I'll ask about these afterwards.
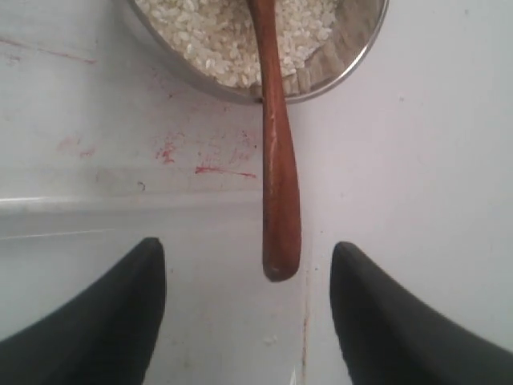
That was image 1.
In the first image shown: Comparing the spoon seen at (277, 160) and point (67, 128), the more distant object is point (67, 128).
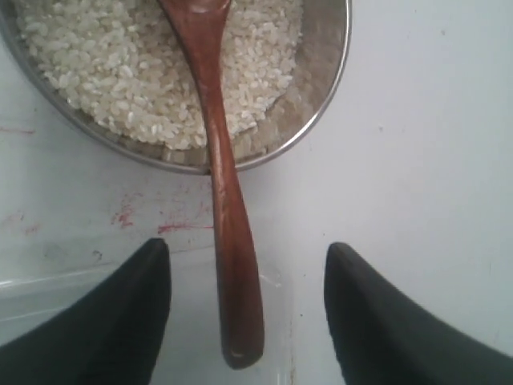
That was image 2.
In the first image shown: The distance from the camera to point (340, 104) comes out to 28.4 cm.
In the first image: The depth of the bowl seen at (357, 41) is 20.6 cm.
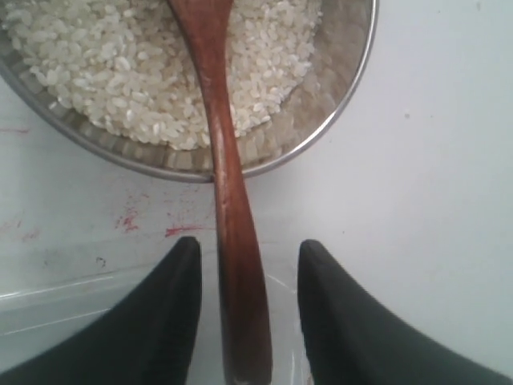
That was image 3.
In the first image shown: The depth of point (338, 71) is 20.2 cm.
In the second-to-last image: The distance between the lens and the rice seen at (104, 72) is 15.4 cm.
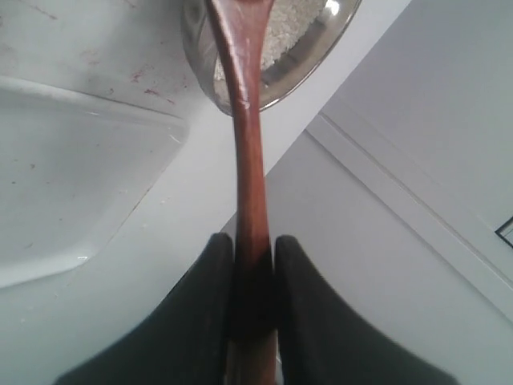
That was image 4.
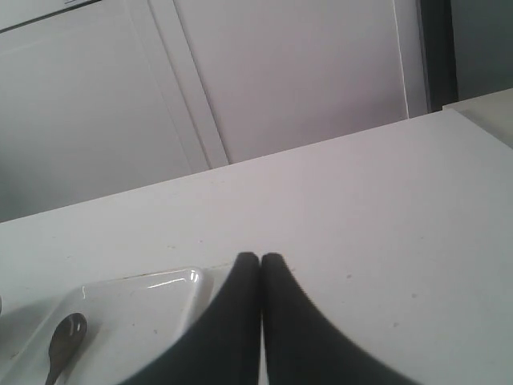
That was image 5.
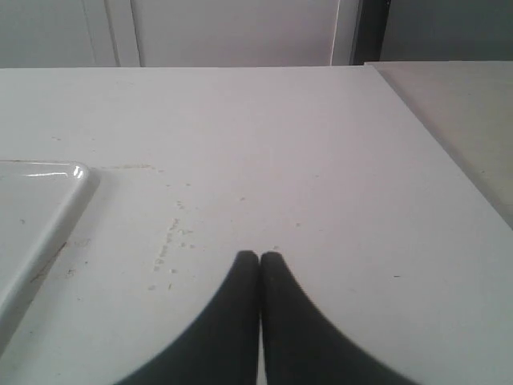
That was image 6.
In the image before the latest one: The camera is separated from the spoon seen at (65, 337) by 43.3 cm.
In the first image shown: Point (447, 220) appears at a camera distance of 35.4 cm.
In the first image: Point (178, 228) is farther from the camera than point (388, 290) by 13.4 cm.
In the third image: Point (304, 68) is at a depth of 18.3 cm.
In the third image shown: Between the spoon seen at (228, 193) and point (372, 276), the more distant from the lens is point (372, 276).
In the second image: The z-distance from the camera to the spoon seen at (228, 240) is 14.0 cm.
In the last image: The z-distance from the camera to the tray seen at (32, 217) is 37.9 cm.
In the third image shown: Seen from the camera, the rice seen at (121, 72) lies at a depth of 14.0 cm.
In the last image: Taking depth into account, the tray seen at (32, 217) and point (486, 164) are 49.6 cm apart.
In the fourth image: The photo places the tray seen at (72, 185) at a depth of 31.8 cm.
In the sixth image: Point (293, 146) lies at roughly 50.0 cm from the camera.
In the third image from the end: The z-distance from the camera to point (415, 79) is 101.9 cm.
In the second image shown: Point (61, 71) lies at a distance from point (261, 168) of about 13.0 cm.
